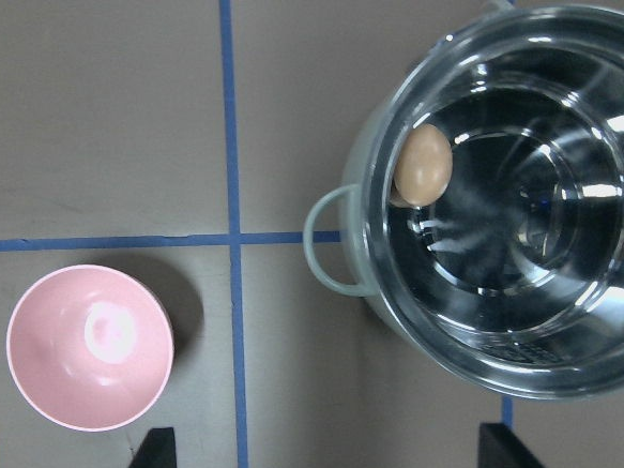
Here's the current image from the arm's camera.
Q1. State the gripper-frame displacement from the fingertips to the tan egg near (423, 170). Report lengths in millimetres.
A1. 88 mm right, 100 mm up and 209 mm forward, gripper frame.

